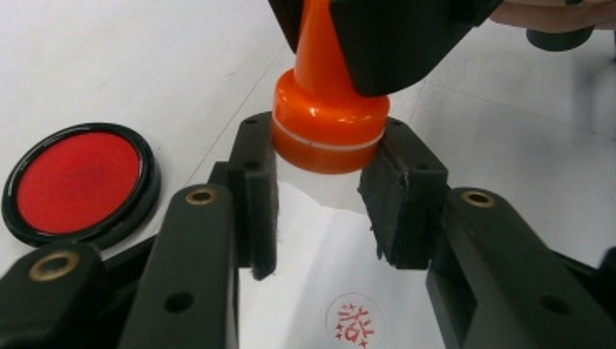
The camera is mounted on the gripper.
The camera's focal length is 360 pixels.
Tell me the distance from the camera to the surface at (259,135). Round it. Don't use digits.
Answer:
Nine centimetres.
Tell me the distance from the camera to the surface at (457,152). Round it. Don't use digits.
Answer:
Twenty centimetres.
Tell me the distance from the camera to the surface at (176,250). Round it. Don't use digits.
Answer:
Six centimetres.
